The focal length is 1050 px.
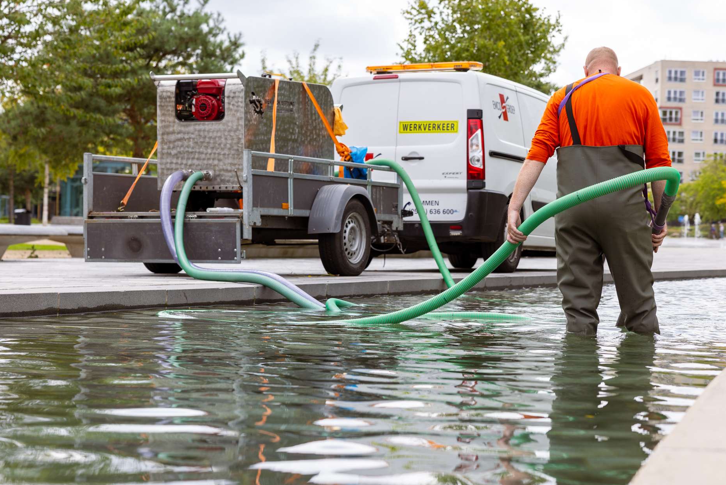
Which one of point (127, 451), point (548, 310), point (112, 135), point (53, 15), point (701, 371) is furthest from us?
point (112, 135)

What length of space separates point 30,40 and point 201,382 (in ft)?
67.0

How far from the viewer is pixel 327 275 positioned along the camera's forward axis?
39.1 feet

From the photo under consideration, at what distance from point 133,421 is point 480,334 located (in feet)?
11.3

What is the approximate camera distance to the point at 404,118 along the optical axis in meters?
12.9

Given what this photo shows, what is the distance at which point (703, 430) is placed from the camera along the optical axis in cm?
276

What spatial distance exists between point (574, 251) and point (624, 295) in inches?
18.1

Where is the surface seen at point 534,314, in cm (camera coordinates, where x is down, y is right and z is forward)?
(56, 133, 818)

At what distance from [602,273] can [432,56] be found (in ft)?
82.3

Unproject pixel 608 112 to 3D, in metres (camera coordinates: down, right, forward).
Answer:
(-0.74, 1.40, 5.99)

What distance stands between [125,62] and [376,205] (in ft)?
69.6

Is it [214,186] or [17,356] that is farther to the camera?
[214,186]

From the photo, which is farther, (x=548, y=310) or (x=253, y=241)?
(x=253, y=241)

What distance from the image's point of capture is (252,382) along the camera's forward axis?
4425 millimetres

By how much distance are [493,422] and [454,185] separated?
9.20 m

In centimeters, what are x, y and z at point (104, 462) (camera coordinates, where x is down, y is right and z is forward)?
(61, -71, 290)

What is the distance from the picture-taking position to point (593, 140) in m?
6.04

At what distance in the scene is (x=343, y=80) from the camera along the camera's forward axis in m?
13.4

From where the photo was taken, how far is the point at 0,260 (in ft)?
55.9

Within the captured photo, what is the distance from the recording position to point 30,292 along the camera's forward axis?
25.1ft

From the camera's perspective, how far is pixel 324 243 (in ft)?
37.3

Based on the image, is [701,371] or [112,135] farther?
[112,135]

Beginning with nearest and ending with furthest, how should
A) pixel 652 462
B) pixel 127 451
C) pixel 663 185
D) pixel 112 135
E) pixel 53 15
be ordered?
pixel 652 462
pixel 127 451
pixel 663 185
pixel 53 15
pixel 112 135
